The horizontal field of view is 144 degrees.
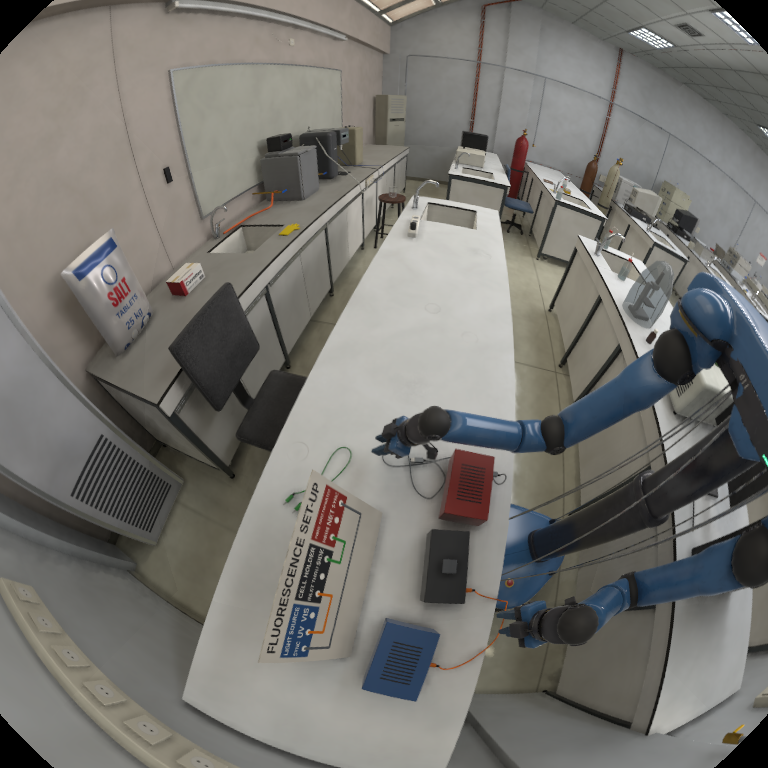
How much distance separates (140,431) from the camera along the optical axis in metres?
1.597

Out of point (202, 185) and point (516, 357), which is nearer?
point (202, 185)

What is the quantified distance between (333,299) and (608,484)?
2.631 m

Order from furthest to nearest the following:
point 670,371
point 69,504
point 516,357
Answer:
point 516,357
point 69,504
point 670,371

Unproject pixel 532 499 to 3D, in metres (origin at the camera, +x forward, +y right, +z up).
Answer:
(1.672, 0.935, -0.727)

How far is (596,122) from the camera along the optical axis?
316.1 centimetres

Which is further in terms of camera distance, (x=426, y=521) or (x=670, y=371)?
(x=426, y=521)

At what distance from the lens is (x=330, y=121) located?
279.3 cm

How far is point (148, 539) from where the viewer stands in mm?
1310

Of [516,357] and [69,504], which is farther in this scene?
[516,357]

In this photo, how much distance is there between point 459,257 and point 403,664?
1823 mm

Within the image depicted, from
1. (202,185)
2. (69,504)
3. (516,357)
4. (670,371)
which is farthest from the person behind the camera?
(516,357)

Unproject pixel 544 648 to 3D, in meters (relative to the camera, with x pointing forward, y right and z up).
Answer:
(1.094, 0.910, -1.500)

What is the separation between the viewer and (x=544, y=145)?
13.060ft

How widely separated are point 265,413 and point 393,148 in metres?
4.728

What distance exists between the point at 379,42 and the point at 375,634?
656.9 centimetres

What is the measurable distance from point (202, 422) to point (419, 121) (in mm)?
6238

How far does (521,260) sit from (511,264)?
0.798ft

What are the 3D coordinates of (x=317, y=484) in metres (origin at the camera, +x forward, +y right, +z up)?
(0.605, -0.139, -0.210)

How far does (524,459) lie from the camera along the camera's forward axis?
1841 mm

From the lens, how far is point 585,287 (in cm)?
200.3

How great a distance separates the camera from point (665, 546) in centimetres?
70.5

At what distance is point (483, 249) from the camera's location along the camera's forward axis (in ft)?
5.618
